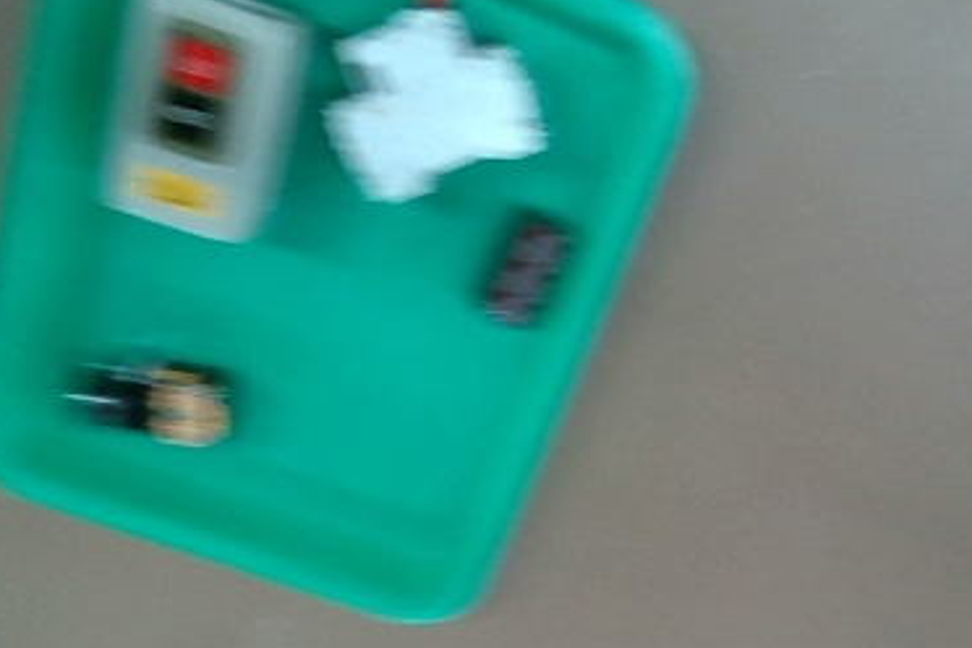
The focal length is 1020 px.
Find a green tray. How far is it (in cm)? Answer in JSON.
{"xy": [333, 471], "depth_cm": 53.2}
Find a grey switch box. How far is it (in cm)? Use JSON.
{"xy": [205, 108], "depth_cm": 40.8}
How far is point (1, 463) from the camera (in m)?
0.50
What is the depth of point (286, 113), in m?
0.46
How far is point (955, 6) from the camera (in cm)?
44.0
